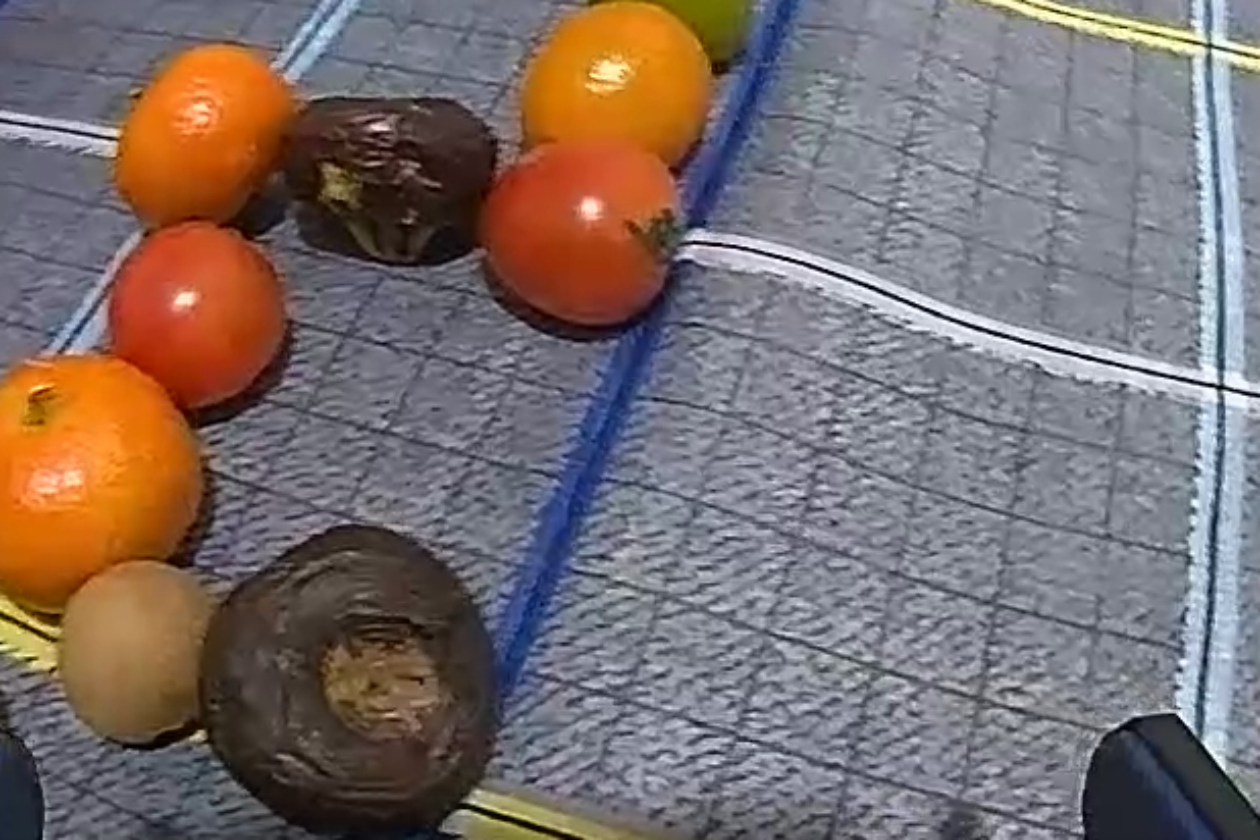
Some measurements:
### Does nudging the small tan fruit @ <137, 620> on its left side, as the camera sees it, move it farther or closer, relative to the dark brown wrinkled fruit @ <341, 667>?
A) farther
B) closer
B) closer

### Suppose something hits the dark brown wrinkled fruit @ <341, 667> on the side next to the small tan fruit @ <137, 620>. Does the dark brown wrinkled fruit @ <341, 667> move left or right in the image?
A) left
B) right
B) right

